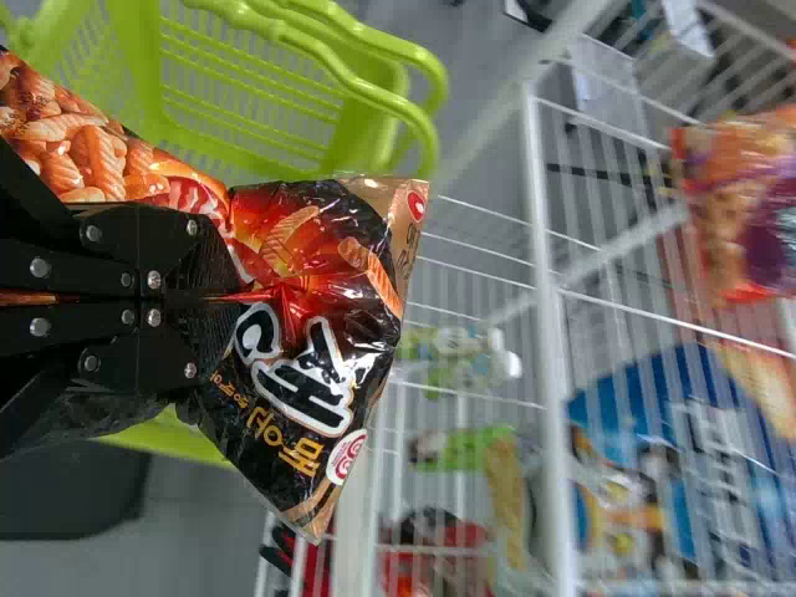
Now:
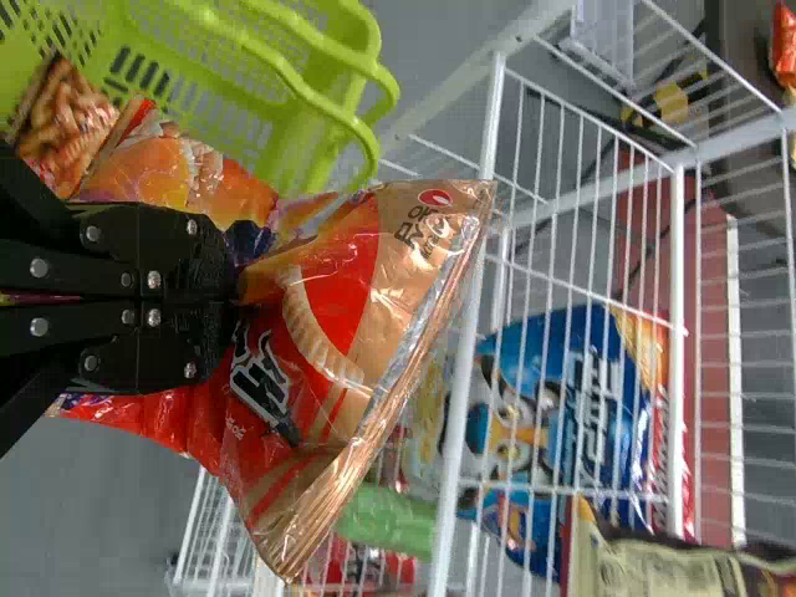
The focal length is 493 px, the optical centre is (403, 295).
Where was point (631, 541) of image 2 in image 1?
out of view
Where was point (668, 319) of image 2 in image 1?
[784, 349]
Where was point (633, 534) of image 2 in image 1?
out of view
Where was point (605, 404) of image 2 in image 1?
[737, 467]
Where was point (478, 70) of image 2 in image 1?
[503, 109]
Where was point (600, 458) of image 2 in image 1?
[748, 539]
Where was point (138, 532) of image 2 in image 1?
out of view
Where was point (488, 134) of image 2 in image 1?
[528, 162]
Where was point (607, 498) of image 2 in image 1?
out of view
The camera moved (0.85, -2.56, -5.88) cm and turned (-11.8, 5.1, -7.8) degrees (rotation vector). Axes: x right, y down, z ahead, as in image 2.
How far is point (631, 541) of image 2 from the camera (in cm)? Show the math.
Same point in image 1: out of view, so can't triangulate
Depth: about 35.0 cm
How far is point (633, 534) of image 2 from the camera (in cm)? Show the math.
Same point in image 1: out of view, so can't triangulate
Depth: about 35.9 cm
